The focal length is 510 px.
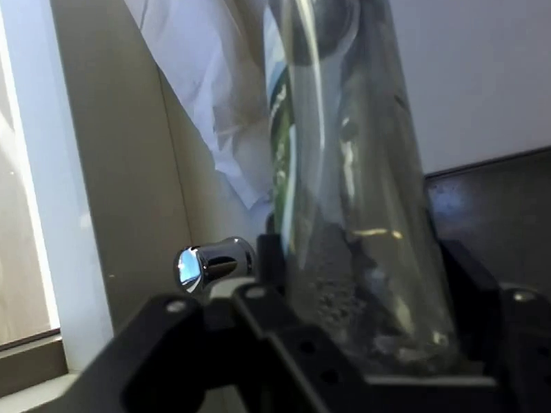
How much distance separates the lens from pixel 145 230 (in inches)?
17.99

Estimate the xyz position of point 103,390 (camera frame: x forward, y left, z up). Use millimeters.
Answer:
(89, 31, -33)

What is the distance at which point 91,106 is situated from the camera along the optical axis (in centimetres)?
43.8

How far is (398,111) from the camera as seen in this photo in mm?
169

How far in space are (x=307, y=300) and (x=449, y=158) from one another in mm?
216

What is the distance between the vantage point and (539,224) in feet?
0.995

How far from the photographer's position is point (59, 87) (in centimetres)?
42.8

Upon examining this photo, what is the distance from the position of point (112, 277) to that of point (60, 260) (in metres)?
0.072

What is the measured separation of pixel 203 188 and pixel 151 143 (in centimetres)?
6.6

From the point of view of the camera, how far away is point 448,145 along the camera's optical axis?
32.8 cm

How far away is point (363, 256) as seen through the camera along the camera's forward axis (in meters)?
0.149

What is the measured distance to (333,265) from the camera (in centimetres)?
15.0

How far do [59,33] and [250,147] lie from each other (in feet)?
0.646

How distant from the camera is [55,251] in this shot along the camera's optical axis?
46.6 cm

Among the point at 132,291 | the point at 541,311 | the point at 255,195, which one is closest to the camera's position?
the point at 541,311

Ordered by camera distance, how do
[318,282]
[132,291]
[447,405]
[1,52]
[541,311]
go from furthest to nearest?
[1,52]
[132,291]
[318,282]
[541,311]
[447,405]

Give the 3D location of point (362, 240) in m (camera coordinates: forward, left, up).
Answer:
(0.151, -0.026, -0.010)

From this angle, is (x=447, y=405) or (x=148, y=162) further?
(x=148, y=162)

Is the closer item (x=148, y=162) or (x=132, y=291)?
(x=132, y=291)

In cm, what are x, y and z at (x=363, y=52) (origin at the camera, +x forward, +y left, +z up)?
(17.3, -3.0, 5.2)

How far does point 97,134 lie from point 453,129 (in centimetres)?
29.1

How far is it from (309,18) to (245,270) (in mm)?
291

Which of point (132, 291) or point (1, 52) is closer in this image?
point (132, 291)
